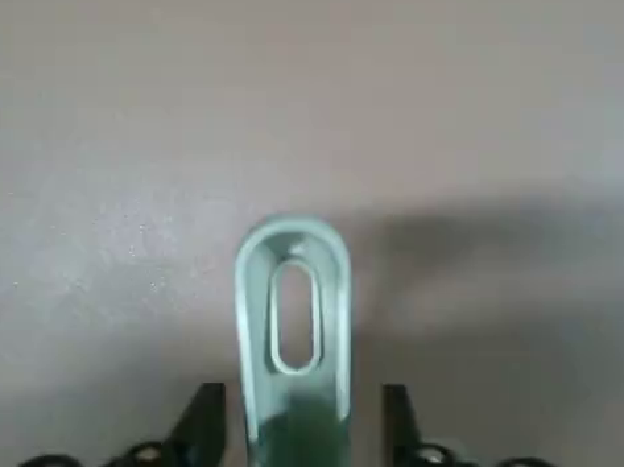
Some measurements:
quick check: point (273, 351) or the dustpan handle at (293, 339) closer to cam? point (273, 351)
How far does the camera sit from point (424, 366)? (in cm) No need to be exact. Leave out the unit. 22
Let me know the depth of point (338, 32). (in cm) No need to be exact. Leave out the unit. 23
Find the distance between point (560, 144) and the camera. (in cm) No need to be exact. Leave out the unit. 23
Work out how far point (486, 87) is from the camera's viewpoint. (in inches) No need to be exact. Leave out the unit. 9
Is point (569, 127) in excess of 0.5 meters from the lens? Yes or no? no
